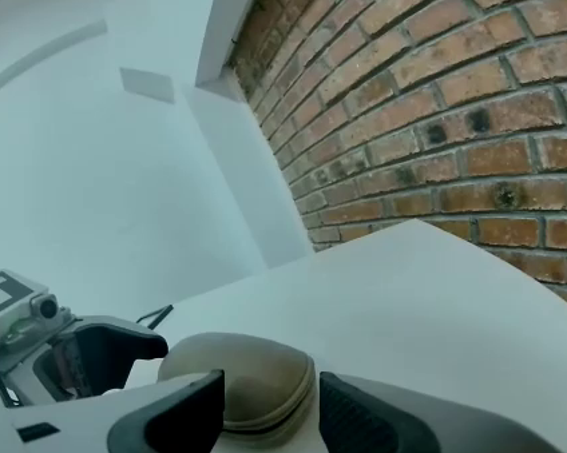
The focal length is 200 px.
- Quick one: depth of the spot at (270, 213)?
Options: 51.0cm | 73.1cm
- 73.1cm
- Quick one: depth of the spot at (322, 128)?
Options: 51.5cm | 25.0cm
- 51.5cm
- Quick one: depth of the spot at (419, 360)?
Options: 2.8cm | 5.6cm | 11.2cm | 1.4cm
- 11.2cm
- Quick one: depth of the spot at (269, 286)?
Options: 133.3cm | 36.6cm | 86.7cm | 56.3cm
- 36.6cm
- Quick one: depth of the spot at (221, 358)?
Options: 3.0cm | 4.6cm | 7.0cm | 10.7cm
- 10.7cm
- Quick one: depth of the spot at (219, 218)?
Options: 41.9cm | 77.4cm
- 77.4cm
